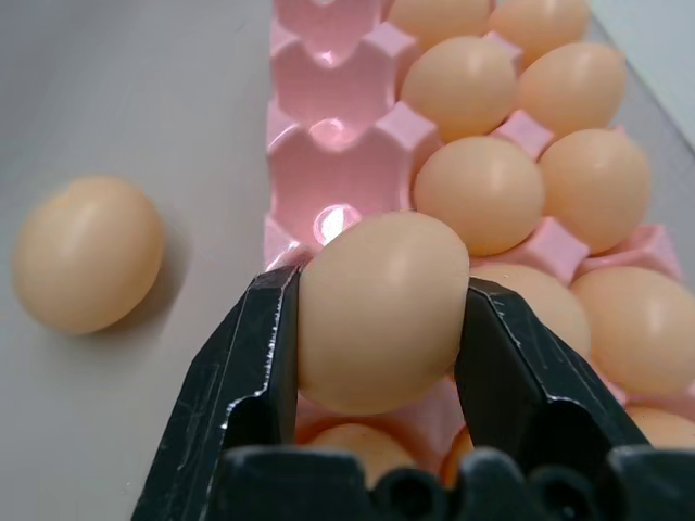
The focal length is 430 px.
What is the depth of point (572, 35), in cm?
18.5
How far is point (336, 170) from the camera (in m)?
0.157
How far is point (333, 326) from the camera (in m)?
0.082
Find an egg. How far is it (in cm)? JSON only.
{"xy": [382, 292], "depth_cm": 8.2}
